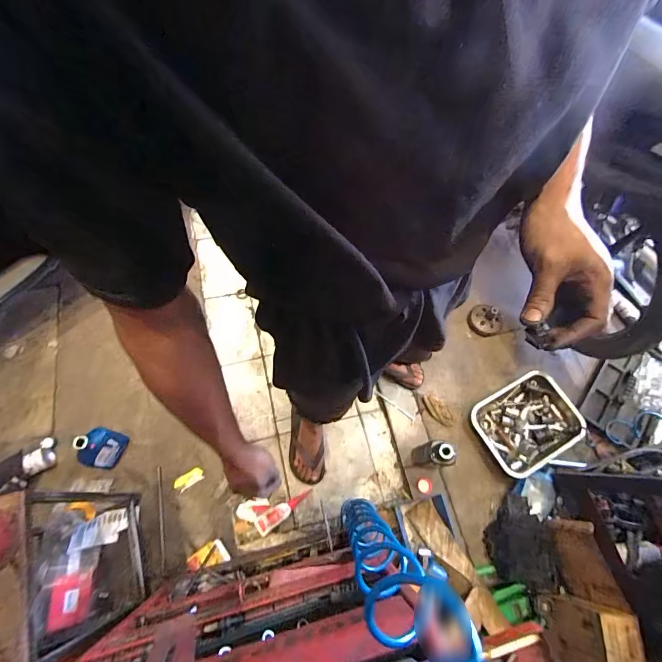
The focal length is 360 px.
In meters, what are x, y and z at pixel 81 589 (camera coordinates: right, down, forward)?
(-0.714, 0.743, 1.024)

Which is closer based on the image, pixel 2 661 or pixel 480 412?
pixel 2 661

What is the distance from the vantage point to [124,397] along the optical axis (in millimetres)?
1259

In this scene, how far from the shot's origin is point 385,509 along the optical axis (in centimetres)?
112.1

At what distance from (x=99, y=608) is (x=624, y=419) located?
169.8 cm

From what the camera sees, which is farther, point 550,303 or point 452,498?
point 452,498

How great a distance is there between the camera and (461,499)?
1148mm

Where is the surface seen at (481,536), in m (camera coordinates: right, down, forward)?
(0.464, 0.633, 1.086)

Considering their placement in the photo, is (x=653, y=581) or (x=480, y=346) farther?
(x=480, y=346)

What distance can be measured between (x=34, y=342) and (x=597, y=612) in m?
1.89

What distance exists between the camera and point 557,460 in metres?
1.14

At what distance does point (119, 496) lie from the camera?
1047 millimetres

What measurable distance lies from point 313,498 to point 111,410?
2.463ft

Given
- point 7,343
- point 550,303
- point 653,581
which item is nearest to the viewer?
point 550,303

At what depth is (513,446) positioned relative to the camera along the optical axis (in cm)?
117.7

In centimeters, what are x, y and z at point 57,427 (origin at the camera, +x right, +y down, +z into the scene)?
(-92.6, 33.1, 123.1)

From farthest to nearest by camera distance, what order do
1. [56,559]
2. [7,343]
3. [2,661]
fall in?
[7,343], [56,559], [2,661]

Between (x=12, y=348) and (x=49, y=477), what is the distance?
53.3cm

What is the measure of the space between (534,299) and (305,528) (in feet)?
3.53

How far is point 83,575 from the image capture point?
104.8 cm

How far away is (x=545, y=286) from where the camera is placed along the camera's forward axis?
0.31 m

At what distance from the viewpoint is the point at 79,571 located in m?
1.05

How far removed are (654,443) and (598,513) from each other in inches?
12.64
